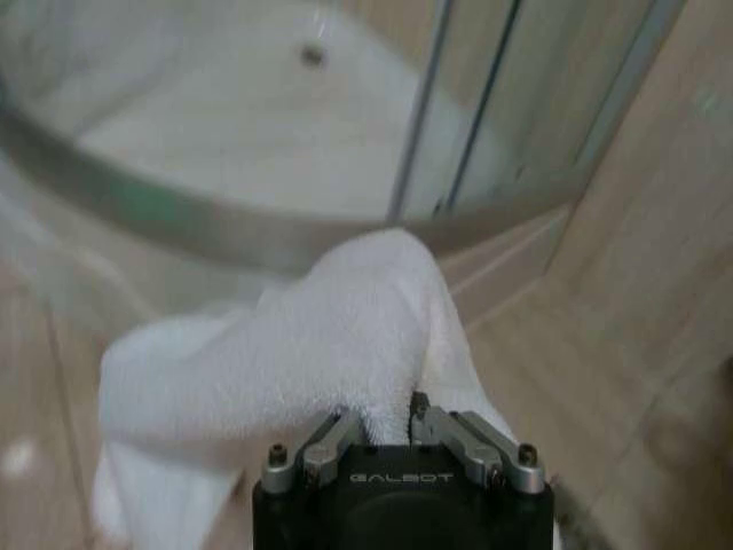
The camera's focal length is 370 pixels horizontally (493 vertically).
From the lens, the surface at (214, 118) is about 72.5 cm away.
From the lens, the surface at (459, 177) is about 53.5 cm away.
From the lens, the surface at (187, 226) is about 46.1 cm away.
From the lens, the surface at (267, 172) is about 66.8 cm away.
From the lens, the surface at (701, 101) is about 61.2 cm away.
